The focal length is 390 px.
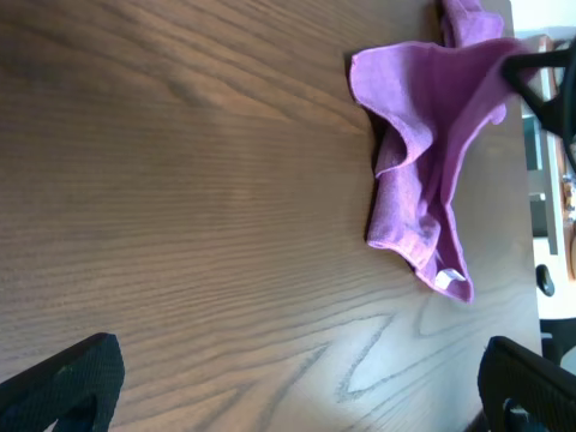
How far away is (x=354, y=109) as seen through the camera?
0.366 metres

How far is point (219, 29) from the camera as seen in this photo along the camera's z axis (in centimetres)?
25.6

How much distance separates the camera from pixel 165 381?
21.5cm

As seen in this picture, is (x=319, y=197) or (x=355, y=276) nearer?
(x=319, y=197)

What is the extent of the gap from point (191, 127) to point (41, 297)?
0.120 m

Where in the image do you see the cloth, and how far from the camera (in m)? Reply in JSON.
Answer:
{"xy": [427, 156], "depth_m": 0.424}

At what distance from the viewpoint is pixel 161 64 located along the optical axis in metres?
0.225

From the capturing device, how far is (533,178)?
3.573ft

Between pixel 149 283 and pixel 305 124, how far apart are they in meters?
0.174

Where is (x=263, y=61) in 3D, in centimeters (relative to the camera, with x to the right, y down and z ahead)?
(-1.8, -11.2, 28.3)

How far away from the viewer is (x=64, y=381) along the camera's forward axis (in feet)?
0.244

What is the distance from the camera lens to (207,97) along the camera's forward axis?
0.246 meters

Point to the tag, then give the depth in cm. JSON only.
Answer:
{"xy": [451, 279], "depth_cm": 46.0}

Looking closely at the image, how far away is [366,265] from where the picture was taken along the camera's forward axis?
363 mm

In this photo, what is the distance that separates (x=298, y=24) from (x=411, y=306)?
0.990ft

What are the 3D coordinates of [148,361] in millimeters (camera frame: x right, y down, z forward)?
(-74, 78, 209)

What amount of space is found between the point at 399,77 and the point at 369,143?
8.5 centimetres

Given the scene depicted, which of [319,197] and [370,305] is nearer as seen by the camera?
[319,197]

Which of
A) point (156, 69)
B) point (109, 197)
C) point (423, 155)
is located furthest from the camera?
point (423, 155)
